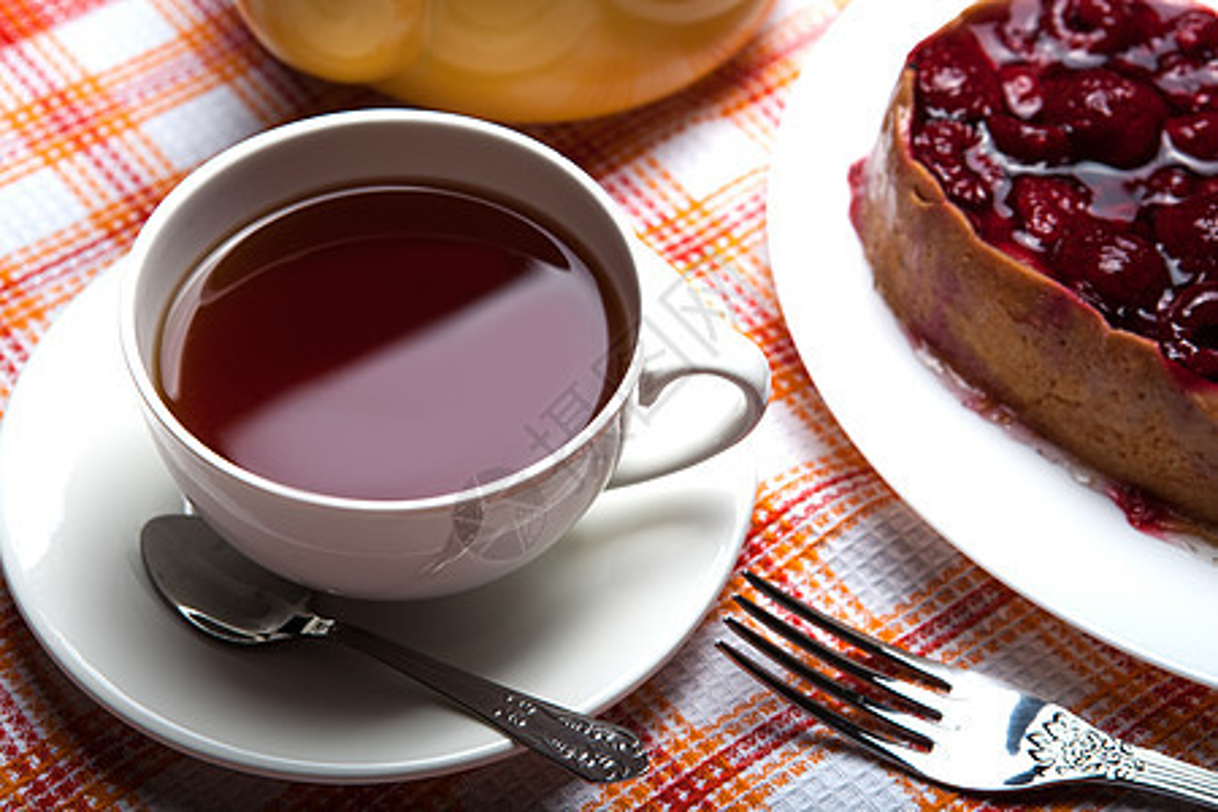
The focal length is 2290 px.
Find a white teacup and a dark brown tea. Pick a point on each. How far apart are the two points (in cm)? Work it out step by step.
White teacup: at (483, 507), depth ≈ 41.7 cm
Dark brown tea: at (393, 342), depth ≈ 45.1 cm
Difference across the image ≈ 3.7 cm
Depth difference = 45.1 - 41.7 = 3.4 cm
Distance = √(difference across the image² + depth difference²) = √(3.7² + 3.4²) = 5.0 cm
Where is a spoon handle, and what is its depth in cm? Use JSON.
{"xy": [512, 710], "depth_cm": 43.0}
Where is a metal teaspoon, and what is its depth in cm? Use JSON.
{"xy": [288, 615], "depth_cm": 44.6}
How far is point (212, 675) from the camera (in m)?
0.44
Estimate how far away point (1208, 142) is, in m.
0.54
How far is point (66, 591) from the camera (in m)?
0.45
